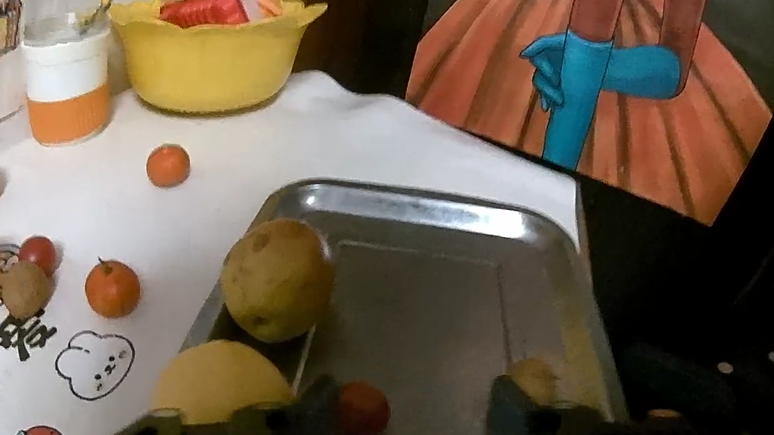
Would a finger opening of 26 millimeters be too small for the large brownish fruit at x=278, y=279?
yes
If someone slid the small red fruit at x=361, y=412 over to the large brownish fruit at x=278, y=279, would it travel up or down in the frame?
up
